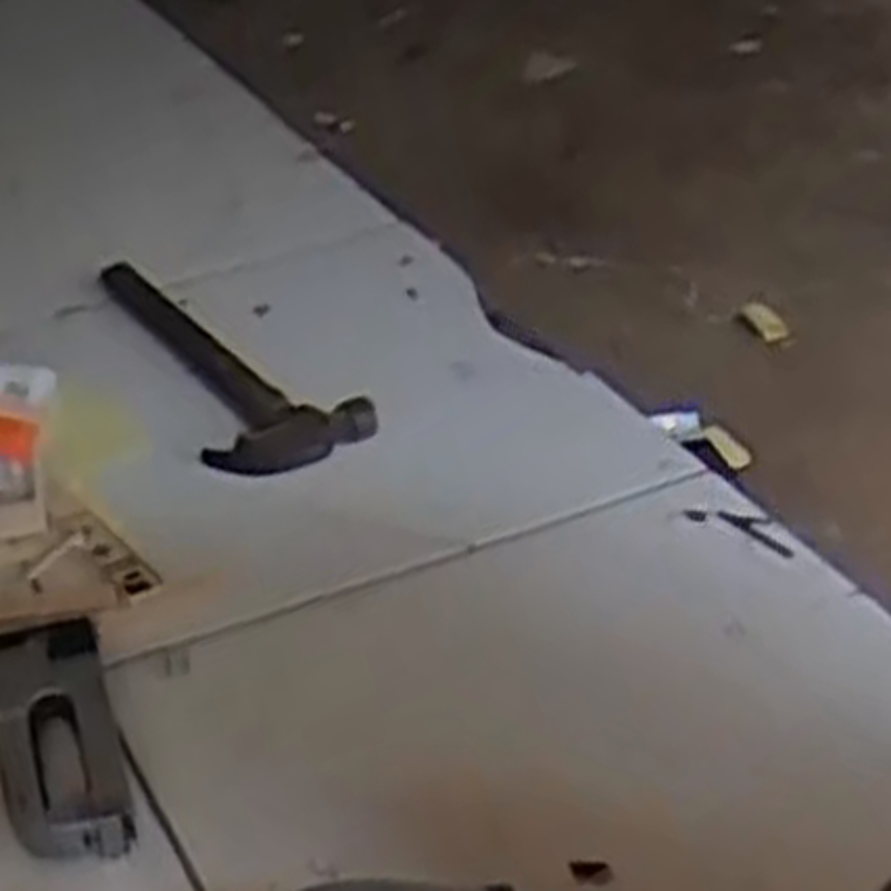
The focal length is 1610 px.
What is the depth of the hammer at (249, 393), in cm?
110.6
